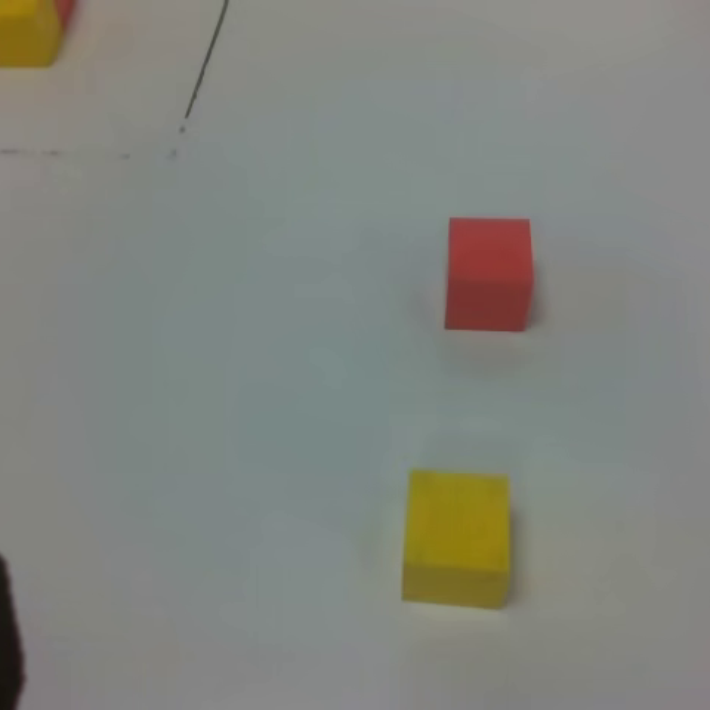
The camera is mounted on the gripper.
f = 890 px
State the lateral offset of the yellow cube located at (457,539) with respect to the gripper tips. No need to be exact. Reply in plain English. If it isn't there, say "skip".

42 mm to the right.

After a 100 mm push forward along its pointing axis, is the end effector still shy of the red cube located at (488,272)? Answer yes or no. If it isn't there, say "skip".

yes

